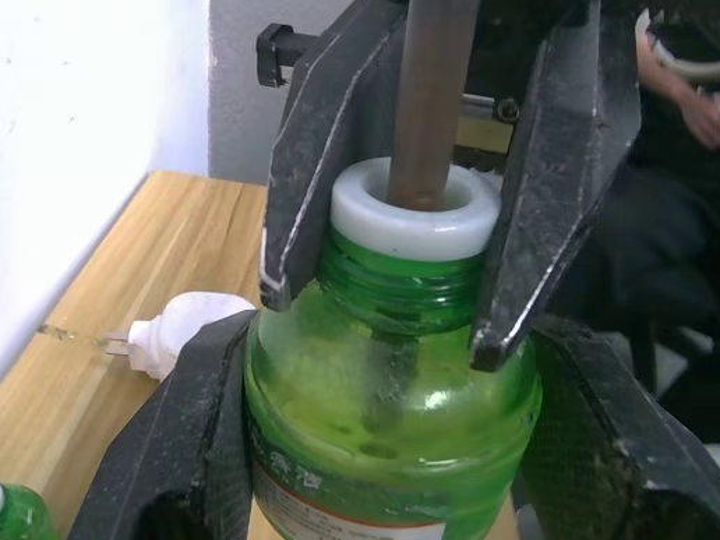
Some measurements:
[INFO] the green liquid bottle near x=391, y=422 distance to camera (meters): 0.07
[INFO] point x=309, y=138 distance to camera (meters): 0.07
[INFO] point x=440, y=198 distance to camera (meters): 0.07
